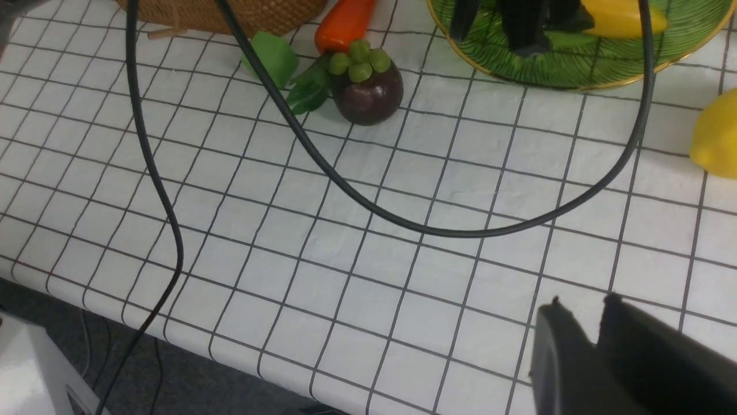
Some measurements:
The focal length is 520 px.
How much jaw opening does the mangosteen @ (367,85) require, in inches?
2.3 inches
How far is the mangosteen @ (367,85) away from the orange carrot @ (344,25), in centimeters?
9.0 centimeters
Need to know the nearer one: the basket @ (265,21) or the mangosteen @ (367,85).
the mangosteen
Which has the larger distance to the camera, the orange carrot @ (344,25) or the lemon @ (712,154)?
the orange carrot
